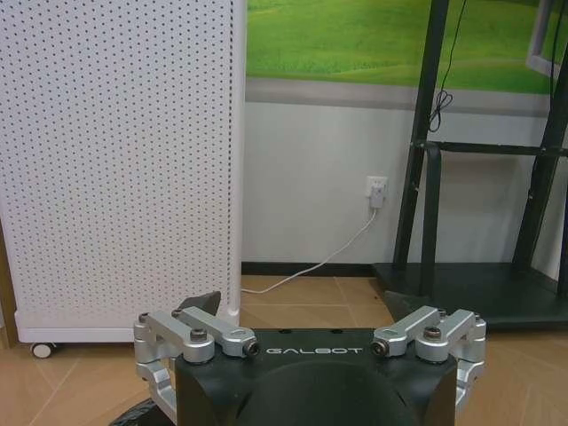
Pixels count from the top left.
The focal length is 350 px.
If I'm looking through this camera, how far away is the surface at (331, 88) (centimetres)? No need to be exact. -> Roughly 127 cm from the viewpoint.
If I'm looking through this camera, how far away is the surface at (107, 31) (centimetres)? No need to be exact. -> Roughly 71 cm from the viewpoint.
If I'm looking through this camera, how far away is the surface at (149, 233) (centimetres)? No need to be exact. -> Roughly 84 cm from the viewpoint.
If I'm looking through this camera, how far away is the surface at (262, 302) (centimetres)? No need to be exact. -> Roughly 125 cm from the viewpoint.
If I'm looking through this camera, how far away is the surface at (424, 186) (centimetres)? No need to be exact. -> Roughly 140 cm from the viewpoint.
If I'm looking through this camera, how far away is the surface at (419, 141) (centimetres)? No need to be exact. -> Roughly 119 cm from the viewpoint.
